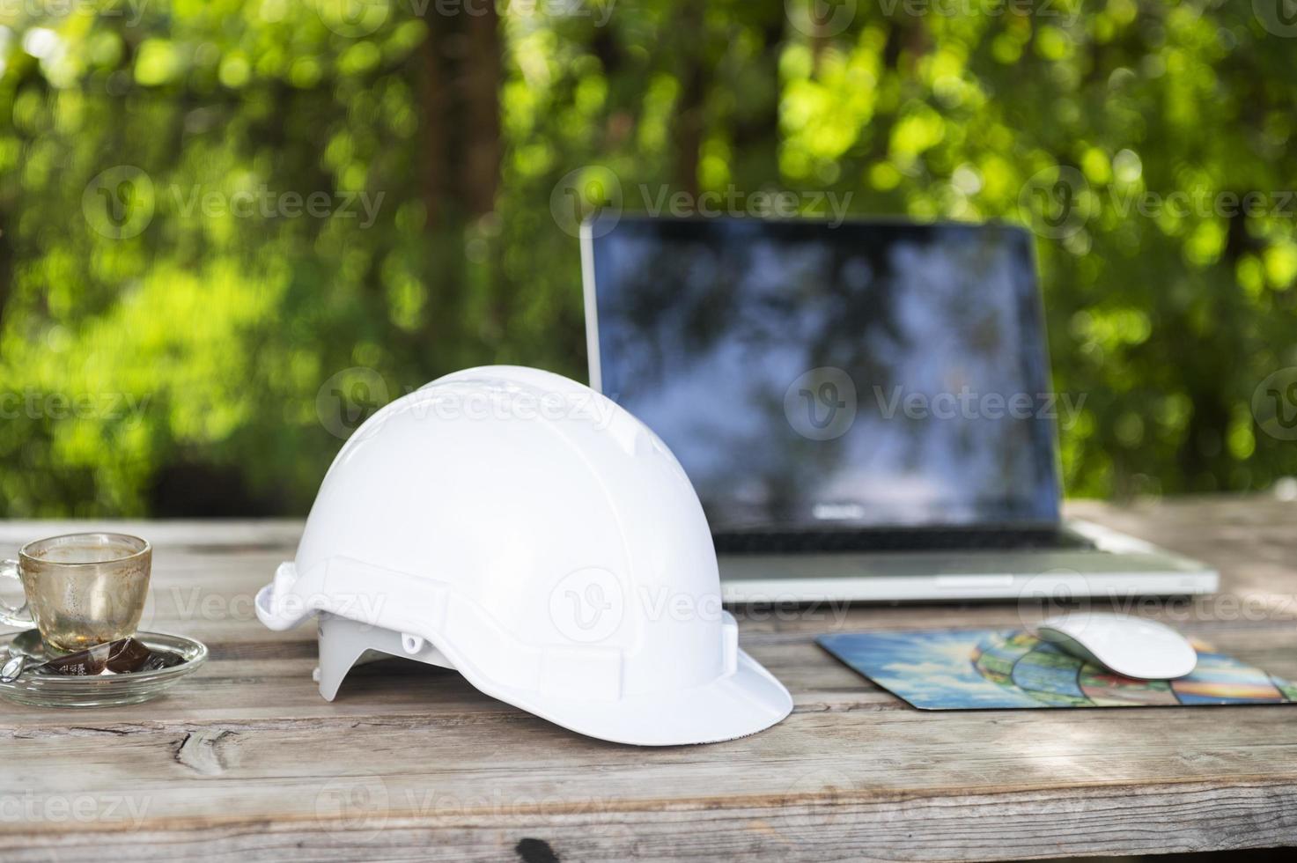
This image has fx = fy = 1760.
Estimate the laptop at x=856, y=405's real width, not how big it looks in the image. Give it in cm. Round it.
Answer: 31 centimetres.
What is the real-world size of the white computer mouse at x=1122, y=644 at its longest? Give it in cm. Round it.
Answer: 10 centimetres.
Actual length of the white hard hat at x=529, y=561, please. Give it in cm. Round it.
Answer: 26 centimetres.
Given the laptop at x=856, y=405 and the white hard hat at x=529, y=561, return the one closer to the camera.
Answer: The white hard hat.
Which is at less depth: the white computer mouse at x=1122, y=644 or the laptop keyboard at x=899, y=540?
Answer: The white computer mouse.
